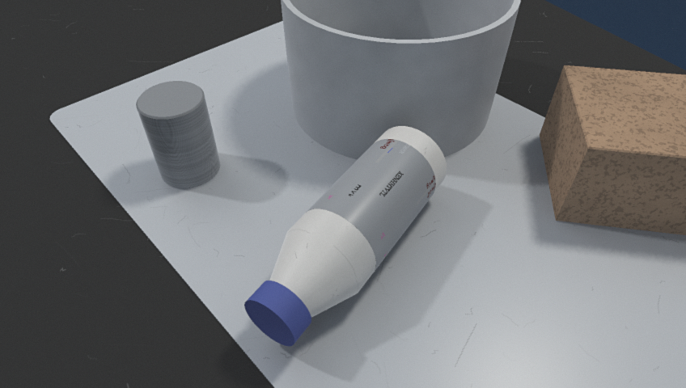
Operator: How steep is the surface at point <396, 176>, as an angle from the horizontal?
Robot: 25°
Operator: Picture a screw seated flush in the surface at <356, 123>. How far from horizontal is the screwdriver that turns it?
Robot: 1°
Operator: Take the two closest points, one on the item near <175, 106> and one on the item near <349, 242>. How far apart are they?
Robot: 9 cm
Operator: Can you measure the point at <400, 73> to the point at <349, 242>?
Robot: 11 cm
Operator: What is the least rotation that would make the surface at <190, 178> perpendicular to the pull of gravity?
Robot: 90°
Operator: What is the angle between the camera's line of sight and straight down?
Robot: 45°
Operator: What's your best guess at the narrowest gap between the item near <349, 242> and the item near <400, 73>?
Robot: 1 cm
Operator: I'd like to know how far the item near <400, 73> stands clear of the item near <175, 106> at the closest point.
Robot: 7 cm
